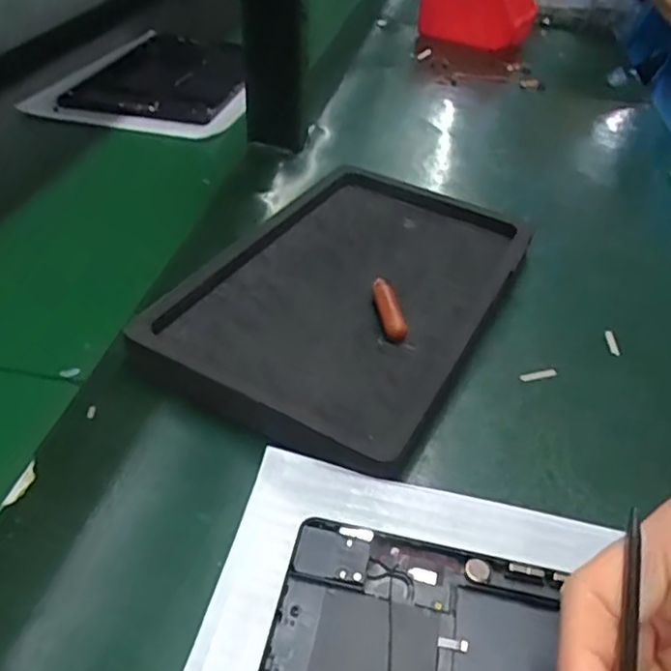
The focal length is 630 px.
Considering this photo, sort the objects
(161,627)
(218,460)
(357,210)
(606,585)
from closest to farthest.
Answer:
(606,585) → (161,627) → (218,460) → (357,210)

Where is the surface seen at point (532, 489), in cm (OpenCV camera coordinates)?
(9.2, 7.2, 29.6)

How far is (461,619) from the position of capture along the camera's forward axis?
24.5 centimetres

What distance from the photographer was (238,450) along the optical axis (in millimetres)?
300

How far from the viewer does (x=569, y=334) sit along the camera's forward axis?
1.278 ft

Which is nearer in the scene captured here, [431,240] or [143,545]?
[143,545]

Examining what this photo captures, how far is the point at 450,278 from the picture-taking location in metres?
0.396

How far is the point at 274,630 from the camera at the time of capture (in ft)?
0.778

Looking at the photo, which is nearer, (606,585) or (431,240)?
(606,585)

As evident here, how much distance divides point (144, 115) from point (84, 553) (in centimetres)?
45.8

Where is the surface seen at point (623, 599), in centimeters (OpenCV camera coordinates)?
(9.1, 8.3, 19.9)

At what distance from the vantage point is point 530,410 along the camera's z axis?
0.338 m

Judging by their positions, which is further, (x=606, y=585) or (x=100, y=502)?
(x=100, y=502)

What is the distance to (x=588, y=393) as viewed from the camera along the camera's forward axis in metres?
0.349

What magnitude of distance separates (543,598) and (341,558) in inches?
3.23

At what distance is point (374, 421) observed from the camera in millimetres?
304

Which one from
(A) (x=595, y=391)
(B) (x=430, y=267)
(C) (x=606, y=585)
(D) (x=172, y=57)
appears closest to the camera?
(C) (x=606, y=585)

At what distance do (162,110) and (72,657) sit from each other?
0.526m

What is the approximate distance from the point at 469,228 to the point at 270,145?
187 mm

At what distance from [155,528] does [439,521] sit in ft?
0.401

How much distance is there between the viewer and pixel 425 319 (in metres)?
0.365

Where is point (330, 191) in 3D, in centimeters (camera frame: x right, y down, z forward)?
(-0.4, -10.5, 46.0)

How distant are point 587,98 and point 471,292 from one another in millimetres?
473
